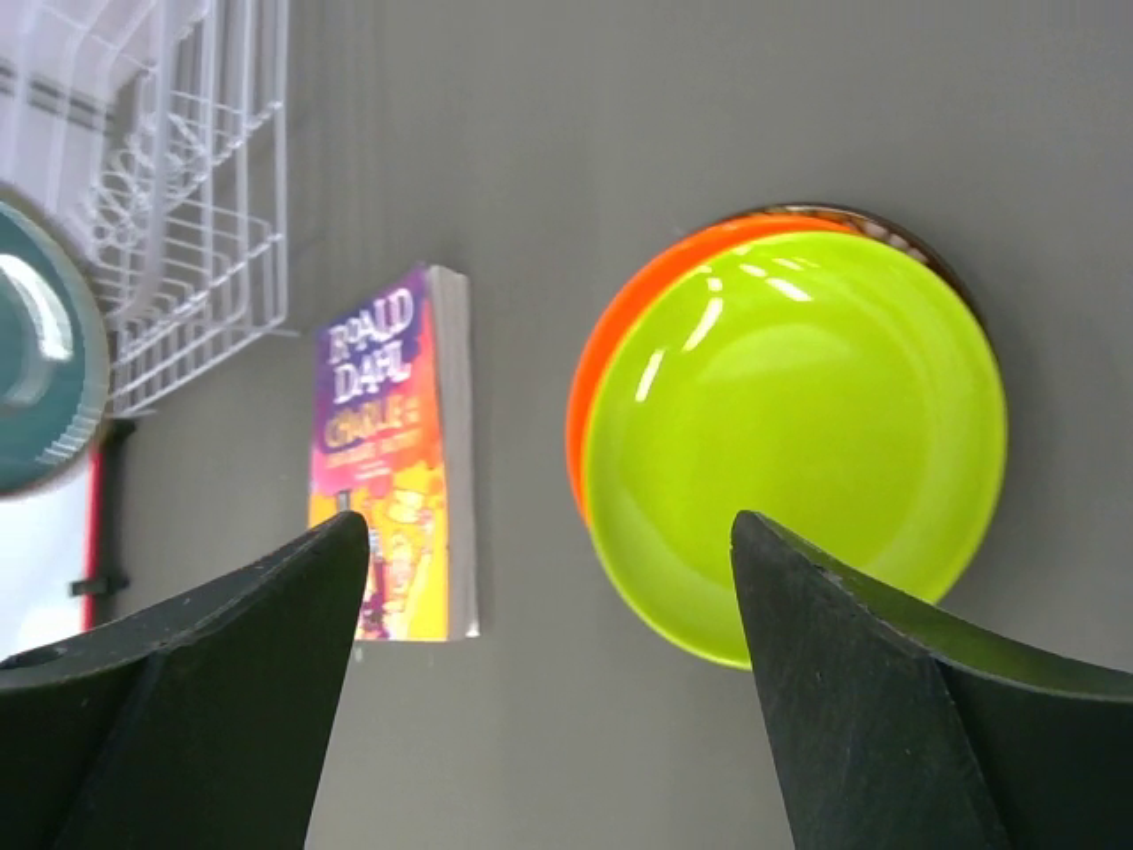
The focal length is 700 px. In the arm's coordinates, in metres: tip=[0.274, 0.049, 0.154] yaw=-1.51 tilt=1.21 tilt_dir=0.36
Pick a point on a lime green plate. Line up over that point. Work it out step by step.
Lime green plate: at (808, 381)
Going straight down, the gripper lands at: (785, 556)
Gap right in the picture ≈ 0.021 m
Gap up in the picture ≈ 0.059 m
Picture right, in the arm's axes = (cos(yaw), sin(yaw)) = (cos(-1.51), sin(-1.51)) = (0.061, -0.998)
Picture up, in the arm's axes = (-sin(yaw), cos(yaw)) = (0.998, 0.061)
Move = gap right × picture right + gap up × picture up = 0.021 × (0.061, -0.998) + 0.059 × (0.998, 0.061) = (0.060, -0.017) m
New position = tip + move = (0.274, 0.049) + (0.060, -0.017) = (0.334, 0.032) m
Length of the move = √(0.060² + (-0.017)²) = 0.062 m
Lined up already (within 0.02 m)? 0.062 ≥ 0.02, so no
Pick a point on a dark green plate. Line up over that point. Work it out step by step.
Dark green plate: at (53, 332)
Going straight down, the gripper lands at: (785, 556)
Gap right in the picture ≈ -0.222 m
Gap up in the picture ≈ 0.085 m
Picture right, in the arm's axes = (cos(yaw), sin(yaw)) = (cos(-1.51), sin(-1.51)) = (0.061, -0.998)
Picture up, in the arm's axes = (-sin(yaw), cos(yaw)) = (0.998, 0.061)
Move = gap right × picture right + gap up × picture up = -0.222 × (0.061, -0.998) + 0.085 × (0.998, 0.061) = (0.071, 0.227) m
New position = tip + move = (0.274, 0.049) + (0.071, 0.227) = (0.345, 0.276) m
Length of the move = √(0.071² + 0.227²) = 0.238 m
Lined up already (within 0.02 m)? 0.238 ≥ 0.02, so no
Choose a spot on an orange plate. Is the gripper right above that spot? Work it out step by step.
Orange plate: at (721, 238)
Going straight down, the gripper lands at: (785, 556)
Gap right in the picture ≈ -0.005 m
Gap up in the picture ≈ 0.119 m
Picture right, in the arm's axes = (cos(yaw), sin(yaw)) = (cos(-1.51), sin(-1.51)) = (0.061, -0.998)
Picture up, in the arm's axes = (-sin(yaw), cos(yaw)) = (0.998, 0.061)
Move = gap right × picture right + gap up × picture up = -0.005 × (0.061, -0.998) + 0.119 × (0.998, 0.061) = (0.118, 0.012) m
New position = tip + move = (0.274, 0.049) + (0.118, 0.012) = (0.392, 0.061) m
Length of the move = √(0.118² + 0.012²) = 0.119 m
Lined up (within 0.02 m)? 0.119 ≥ 0.02, so no
